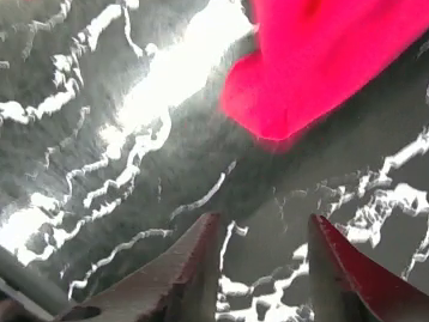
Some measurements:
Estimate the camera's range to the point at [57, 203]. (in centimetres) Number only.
29

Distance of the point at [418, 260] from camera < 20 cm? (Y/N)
N

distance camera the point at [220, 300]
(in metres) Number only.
0.30

